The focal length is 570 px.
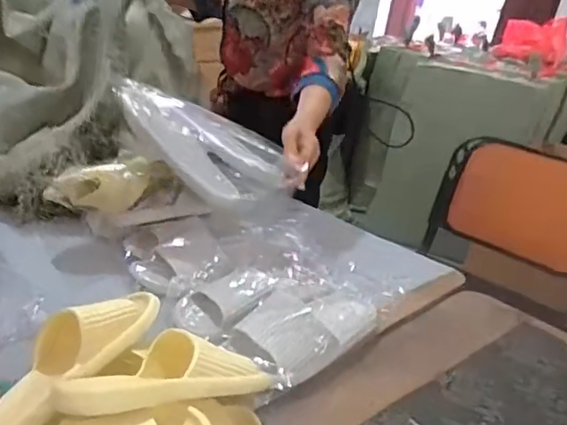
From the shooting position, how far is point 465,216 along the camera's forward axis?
1.716 meters

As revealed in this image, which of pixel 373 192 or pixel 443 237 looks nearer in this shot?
pixel 443 237

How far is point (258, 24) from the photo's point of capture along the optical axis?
1.276m

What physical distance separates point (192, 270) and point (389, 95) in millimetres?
2152

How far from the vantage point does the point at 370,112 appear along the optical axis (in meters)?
2.837

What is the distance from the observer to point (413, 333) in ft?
2.898

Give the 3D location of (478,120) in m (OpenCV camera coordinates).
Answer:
(0.826, -0.380, 2.624)

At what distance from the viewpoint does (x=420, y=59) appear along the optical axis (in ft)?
9.093

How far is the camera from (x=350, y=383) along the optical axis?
75.2cm

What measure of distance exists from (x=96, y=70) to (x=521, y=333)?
96.8 cm

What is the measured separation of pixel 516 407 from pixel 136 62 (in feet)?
3.283

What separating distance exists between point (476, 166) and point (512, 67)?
1133mm

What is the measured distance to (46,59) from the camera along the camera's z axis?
1203mm

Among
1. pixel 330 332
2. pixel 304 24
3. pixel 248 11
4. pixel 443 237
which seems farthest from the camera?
pixel 443 237

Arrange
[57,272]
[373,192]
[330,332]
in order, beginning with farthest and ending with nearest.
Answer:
[373,192], [57,272], [330,332]

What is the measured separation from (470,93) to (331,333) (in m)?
2.117

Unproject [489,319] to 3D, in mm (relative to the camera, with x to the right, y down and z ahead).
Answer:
(336, 179, 963)

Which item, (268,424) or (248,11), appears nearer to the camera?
(268,424)

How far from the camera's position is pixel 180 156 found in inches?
36.25

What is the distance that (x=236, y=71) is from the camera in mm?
1363

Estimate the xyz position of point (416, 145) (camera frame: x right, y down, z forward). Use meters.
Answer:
(0.608, -0.298, 2.789)

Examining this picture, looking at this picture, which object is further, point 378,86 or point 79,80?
point 378,86

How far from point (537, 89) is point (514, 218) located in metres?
0.968
